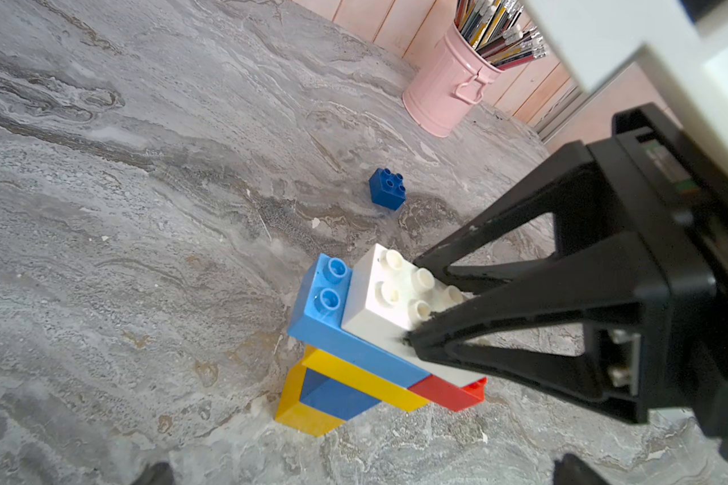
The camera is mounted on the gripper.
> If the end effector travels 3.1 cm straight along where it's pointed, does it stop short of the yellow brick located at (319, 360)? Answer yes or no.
Yes.
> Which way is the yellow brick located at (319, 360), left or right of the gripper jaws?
Confirmed: left.
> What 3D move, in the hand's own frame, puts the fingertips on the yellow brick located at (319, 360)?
Shift 1.9 cm to the left, 2.2 cm down and 6.3 cm forward.
